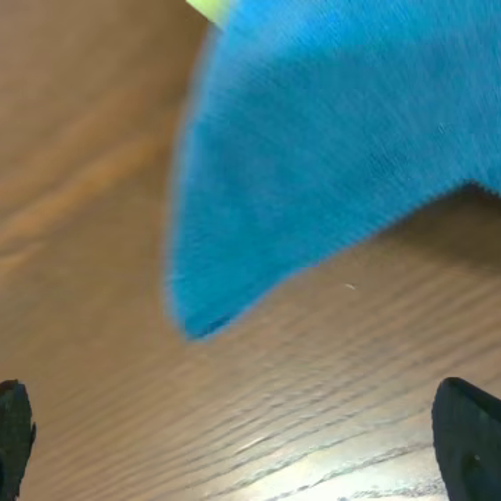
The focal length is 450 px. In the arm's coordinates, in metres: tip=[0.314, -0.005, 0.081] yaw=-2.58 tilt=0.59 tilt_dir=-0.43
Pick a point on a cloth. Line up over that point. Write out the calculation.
Cloth: at (376, 103)
Going straight down, the gripper lands at: (308, 347)
Offset right in the picture ≈ 0.030 m
Offset up in the picture ≈ 0.080 m
Picture right, in the arm's axes = (cos(yaw), sin(yaw)) = (cos(-2.58), sin(-2.58)) = (-0.846, -0.533)
Picture up, in the arm's axes = (-sin(yaw), cos(yaw)) = (0.533, -0.846)
Move = offset right × picture right + offset up × picture up = 0.030 × (-0.846, -0.533) + 0.080 × (0.533, -0.846) = (0.017, -0.084) m
Goal = tip + move = (0.314, -0.005) + (0.017, -0.084) = (0.331, -0.089) m
Length of the move = √(0.017² + (-0.084)²) = 0.086 m
Lined up already (within 0.02 m)? 0.086 ≥ 0.02, so no
